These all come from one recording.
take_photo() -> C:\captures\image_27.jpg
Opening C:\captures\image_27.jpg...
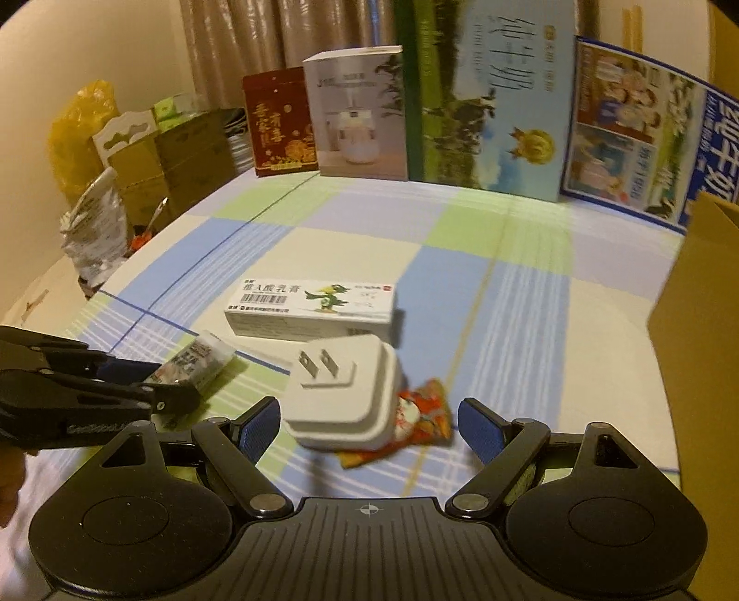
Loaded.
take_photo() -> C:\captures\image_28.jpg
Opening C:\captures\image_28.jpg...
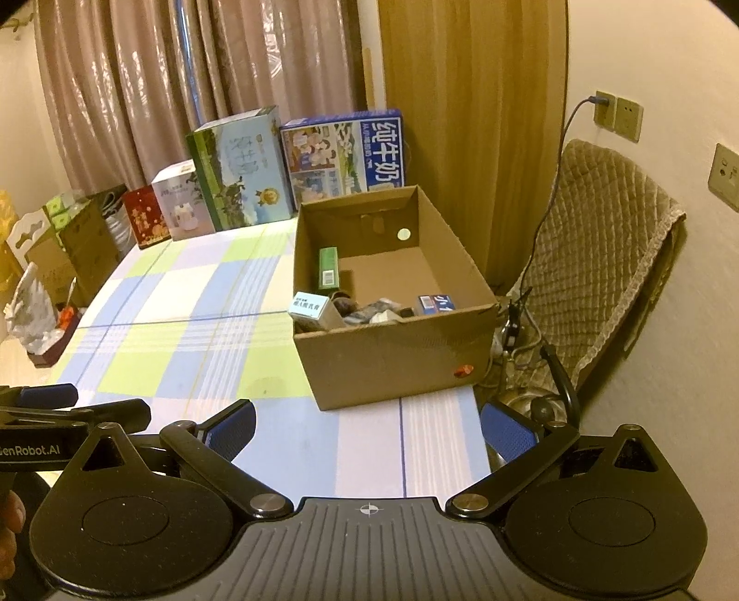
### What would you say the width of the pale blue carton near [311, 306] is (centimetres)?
Around 3.4 cm

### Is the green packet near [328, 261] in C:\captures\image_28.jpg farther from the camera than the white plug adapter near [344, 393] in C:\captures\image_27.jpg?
Yes

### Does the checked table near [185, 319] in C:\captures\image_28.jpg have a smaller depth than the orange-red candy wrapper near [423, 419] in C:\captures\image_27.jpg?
No

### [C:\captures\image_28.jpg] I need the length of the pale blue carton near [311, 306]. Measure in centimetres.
Around 5.3 cm

